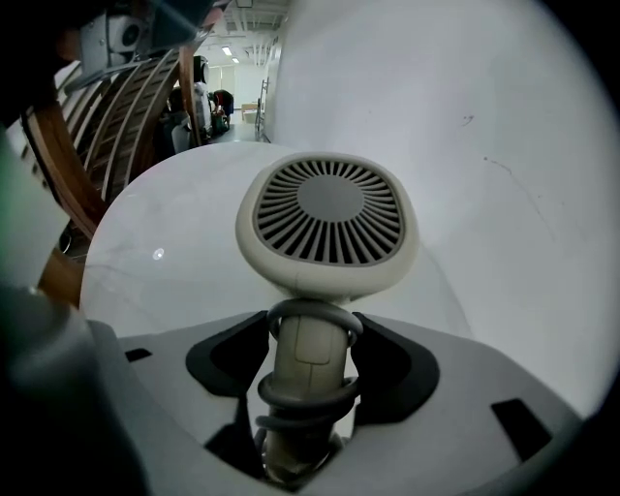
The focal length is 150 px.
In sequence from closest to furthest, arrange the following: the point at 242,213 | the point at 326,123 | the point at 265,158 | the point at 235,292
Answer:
1. the point at 242,213
2. the point at 235,292
3. the point at 265,158
4. the point at 326,123

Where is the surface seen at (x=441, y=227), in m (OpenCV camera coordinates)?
(0.221, -0.030, 0.202)

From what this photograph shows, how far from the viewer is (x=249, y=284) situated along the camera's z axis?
0.164 metres

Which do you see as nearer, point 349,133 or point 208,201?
point 208,201

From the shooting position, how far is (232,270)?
0.169 meters

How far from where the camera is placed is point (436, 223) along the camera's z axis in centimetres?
21.0

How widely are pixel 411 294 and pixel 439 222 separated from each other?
0.135 m

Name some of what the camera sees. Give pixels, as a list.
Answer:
- cord (307, 398)
- round grey grille (329, 218)

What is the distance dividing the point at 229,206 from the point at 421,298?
13.13 inches

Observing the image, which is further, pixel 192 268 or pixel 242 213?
pixel 192 268

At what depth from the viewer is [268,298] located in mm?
159

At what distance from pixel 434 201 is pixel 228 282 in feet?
1.117

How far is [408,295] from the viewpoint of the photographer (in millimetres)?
182

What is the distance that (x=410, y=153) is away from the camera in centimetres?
22.9

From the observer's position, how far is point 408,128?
0.705 feet

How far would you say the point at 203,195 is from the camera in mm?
223

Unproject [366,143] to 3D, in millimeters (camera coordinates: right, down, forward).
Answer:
(145, -267, 330)

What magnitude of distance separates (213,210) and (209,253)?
0.261 ft
